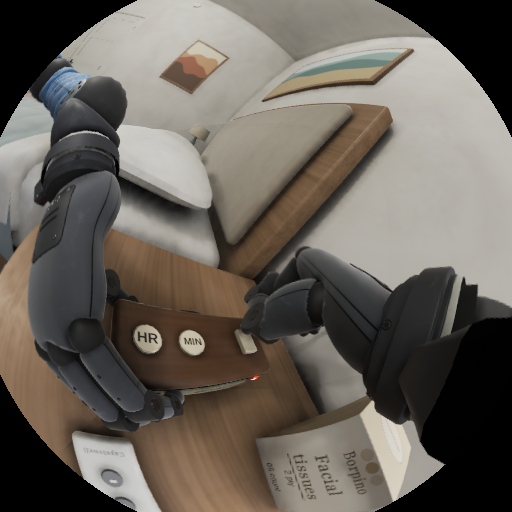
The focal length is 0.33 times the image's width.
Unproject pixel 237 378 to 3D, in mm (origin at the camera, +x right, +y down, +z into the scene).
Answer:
(-16, 105, 119)

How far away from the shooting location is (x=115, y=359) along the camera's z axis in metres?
0.043

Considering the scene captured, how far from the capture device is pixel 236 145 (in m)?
0.653

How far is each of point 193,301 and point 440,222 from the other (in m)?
0.419

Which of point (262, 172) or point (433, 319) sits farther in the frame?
point (262, 172)

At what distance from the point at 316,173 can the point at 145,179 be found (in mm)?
341

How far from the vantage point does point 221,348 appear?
13.2 centimetres

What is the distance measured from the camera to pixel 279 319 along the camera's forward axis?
89mm

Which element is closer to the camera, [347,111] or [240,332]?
[240,332]

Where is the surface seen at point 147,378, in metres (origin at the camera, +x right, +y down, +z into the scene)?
(-0.068, 0.077, 0.071)

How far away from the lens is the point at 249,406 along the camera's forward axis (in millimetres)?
148

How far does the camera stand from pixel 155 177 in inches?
10.43

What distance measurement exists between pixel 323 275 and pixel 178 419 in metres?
0.177

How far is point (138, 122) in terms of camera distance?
1333mm

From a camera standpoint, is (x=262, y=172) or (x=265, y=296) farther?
(x=262, y=172)

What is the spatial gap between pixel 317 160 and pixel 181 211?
0.362 m

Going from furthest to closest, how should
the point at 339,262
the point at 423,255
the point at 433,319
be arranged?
the point at 423,255, the point at 339,262, the point at 433,319

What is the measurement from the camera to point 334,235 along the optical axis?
30.9cm

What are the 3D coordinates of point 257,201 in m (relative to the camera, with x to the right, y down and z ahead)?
(0.003, -0.121, 0.365)

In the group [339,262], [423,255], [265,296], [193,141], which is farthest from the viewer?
[193,141]

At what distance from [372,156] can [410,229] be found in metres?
0.203

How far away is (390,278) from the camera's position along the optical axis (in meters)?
0.208

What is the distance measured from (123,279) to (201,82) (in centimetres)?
255.1
